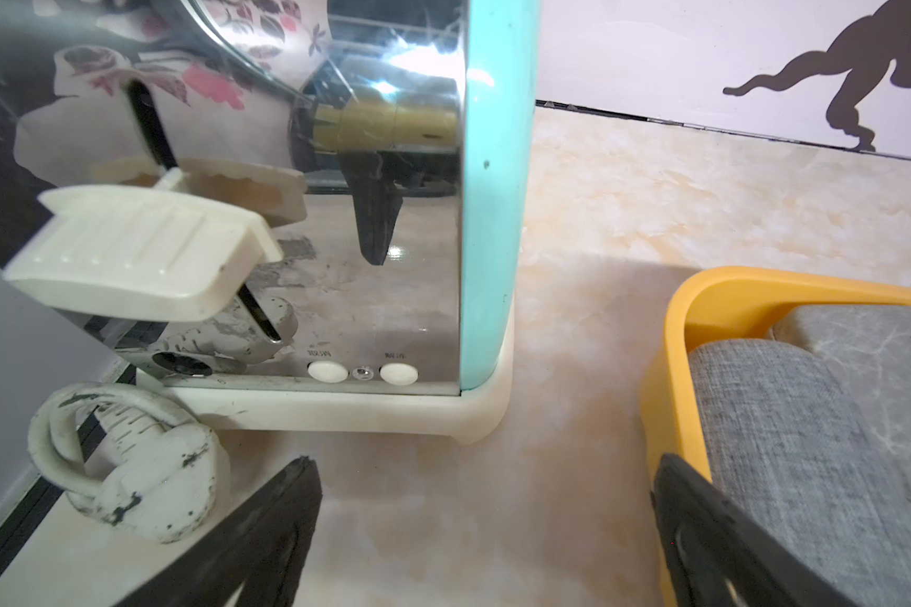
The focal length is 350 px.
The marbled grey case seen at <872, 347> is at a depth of 14.7 cm.
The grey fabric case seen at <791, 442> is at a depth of 11.8 cm.
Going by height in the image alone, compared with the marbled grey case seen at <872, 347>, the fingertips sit lower.
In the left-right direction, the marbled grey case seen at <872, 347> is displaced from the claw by 16.5 cm right.
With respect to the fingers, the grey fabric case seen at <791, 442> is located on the right.
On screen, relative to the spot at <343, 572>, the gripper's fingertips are higher.
